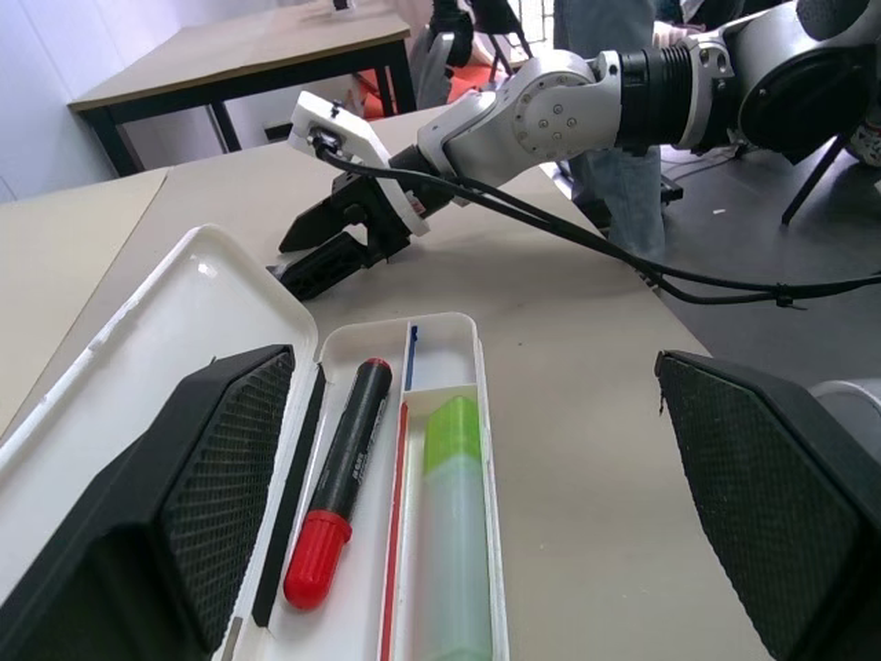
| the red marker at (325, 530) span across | 17 mm |
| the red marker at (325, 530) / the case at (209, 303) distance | 121 mm |
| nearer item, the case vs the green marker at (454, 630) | The green marker |
